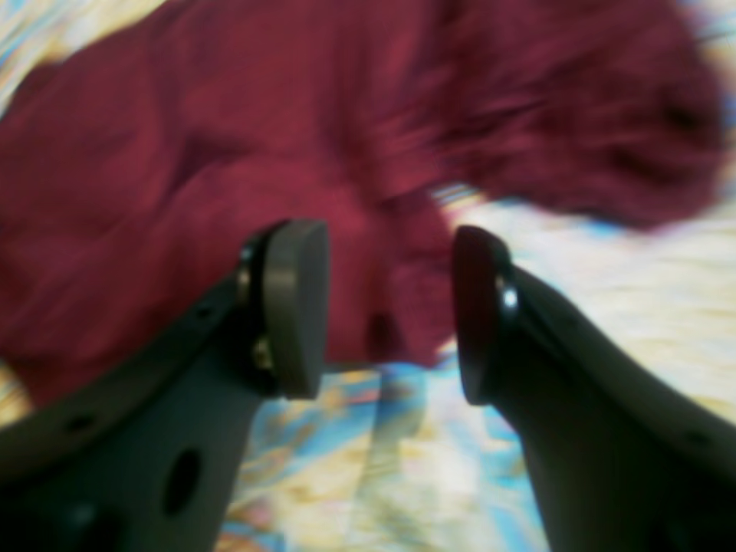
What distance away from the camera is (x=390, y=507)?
0.194 meters

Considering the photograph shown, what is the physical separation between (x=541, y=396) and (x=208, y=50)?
249mm

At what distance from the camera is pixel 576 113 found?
0.202m

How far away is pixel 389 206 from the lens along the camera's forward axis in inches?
7.92

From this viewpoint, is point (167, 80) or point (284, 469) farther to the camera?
point (167, 80)

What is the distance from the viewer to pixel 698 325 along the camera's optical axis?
19.2 centimetres

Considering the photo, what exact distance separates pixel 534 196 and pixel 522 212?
1.1cm

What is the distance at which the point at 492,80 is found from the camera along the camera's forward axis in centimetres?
21.0

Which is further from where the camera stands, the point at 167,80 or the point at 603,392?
the point at 167,80

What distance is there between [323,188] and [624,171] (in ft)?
0.473

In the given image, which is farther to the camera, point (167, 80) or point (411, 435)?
point (167, 80)

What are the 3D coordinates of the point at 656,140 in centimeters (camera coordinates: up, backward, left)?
(6.4, -19.2, -13.6)

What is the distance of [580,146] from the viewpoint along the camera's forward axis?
0.199 metres

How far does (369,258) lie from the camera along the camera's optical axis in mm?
193

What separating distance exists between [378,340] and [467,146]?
4.35 inches

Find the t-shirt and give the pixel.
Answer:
[198, 152]

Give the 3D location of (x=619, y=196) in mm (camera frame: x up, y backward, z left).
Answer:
(38, -197, -121)

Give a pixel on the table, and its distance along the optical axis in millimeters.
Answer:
(658, 307), 197 millimeters

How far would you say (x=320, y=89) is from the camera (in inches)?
8.98
